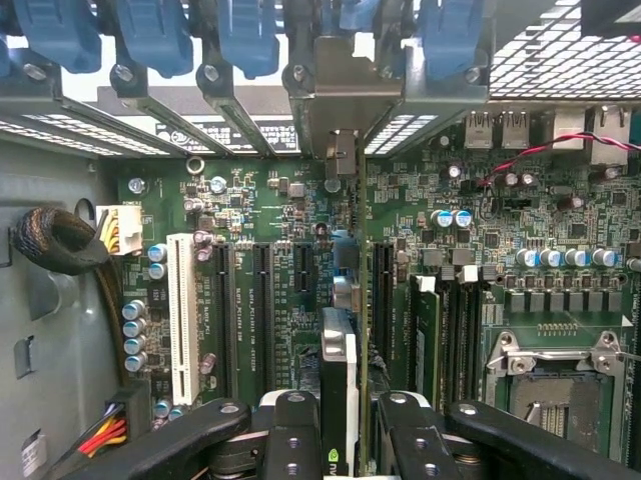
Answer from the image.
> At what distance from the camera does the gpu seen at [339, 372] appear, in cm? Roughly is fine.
It's about 12 centimeters away.
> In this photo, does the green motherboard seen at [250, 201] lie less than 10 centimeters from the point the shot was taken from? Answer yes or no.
no
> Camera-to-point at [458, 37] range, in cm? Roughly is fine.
Estimated at 8 centimeters.
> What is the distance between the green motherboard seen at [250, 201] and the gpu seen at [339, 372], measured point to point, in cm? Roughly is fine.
About 11 centimeters apart.
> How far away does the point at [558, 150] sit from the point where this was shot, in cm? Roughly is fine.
That's 17 centimeters.
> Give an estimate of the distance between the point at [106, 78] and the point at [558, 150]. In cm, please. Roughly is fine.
Roughly 18 centimeters.
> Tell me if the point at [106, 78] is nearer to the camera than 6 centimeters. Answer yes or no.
no
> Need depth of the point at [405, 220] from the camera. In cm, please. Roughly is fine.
Estimated at 20 centimeters.
